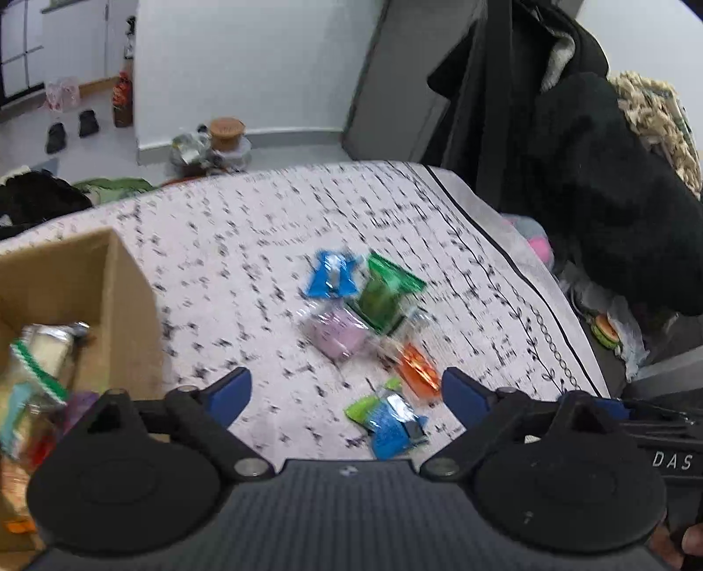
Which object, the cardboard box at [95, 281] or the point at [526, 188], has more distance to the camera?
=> point at [526, 188]
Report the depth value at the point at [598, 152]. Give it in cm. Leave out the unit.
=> 28.8
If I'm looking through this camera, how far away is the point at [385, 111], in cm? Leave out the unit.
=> 114.8
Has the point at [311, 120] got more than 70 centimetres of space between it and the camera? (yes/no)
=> Yes
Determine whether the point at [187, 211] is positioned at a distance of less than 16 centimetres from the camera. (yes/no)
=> No
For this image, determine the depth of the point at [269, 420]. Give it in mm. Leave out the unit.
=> 217
